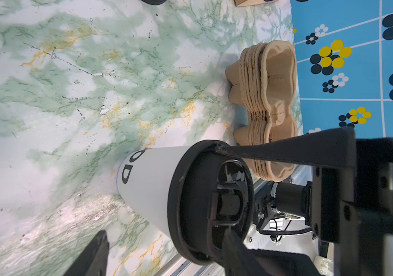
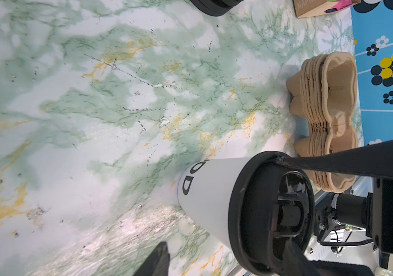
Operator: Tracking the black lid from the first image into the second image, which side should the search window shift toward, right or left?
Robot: Right
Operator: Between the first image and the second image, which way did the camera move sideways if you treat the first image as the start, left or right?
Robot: Left
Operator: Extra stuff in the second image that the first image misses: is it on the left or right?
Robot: Left
